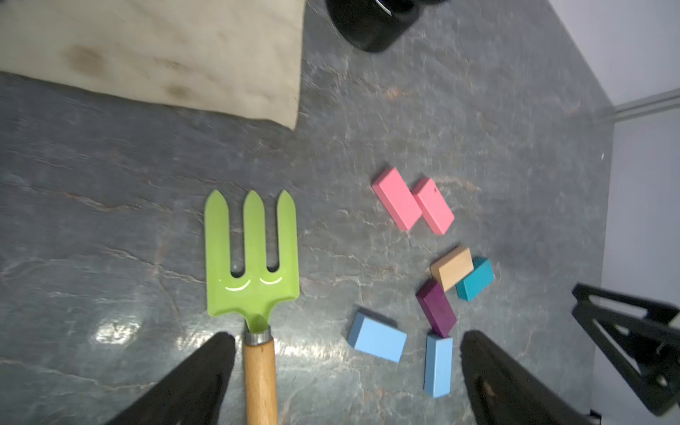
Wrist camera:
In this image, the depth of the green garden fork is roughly 0.189 m.
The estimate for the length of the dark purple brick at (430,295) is 0.063 m.
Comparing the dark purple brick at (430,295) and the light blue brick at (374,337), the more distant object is the dark purple brick.
